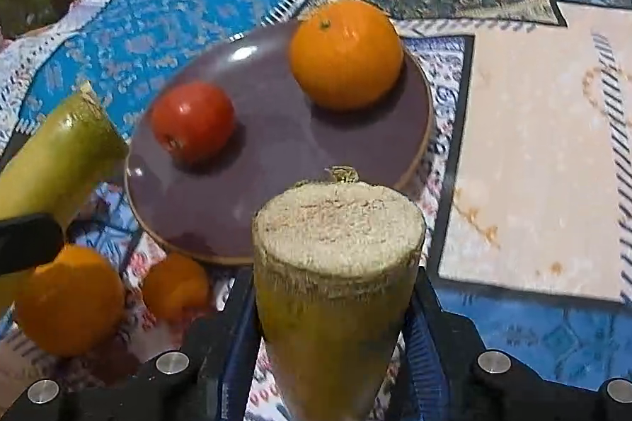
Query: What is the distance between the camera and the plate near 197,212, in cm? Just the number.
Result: 24.7
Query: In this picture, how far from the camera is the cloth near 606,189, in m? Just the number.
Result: 0.208
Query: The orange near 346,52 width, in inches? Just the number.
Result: 2.5
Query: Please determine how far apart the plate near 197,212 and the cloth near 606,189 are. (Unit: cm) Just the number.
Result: 23.4
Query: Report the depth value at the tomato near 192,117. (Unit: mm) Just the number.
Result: 243
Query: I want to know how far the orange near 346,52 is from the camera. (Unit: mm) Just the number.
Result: 233
